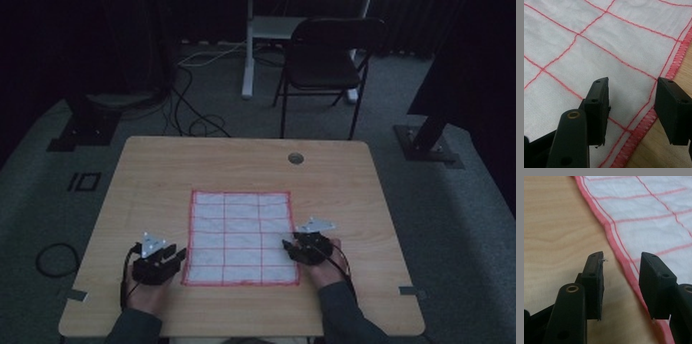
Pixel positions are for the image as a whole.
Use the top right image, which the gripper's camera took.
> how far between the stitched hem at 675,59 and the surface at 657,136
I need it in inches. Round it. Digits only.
3
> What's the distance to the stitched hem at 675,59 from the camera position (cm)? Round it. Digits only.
13
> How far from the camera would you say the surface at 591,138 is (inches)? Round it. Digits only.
3
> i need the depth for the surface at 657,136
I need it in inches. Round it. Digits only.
4
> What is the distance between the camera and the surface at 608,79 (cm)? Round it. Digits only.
11
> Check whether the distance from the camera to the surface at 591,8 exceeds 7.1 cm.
yes
